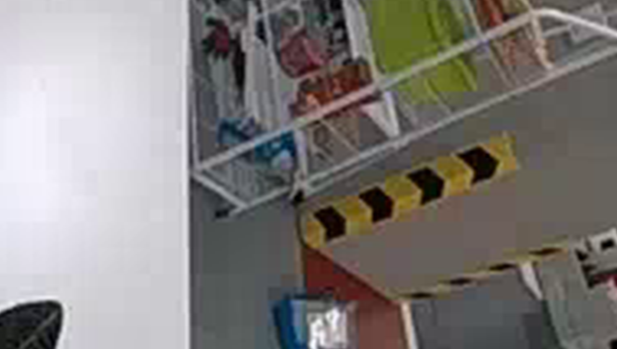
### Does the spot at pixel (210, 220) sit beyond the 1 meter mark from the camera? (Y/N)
Y.

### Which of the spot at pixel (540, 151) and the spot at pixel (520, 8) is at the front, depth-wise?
The spot at pixel (520, 8).

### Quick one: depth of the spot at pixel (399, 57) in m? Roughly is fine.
1.8 meters.

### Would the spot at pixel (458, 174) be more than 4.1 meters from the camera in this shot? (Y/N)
N.

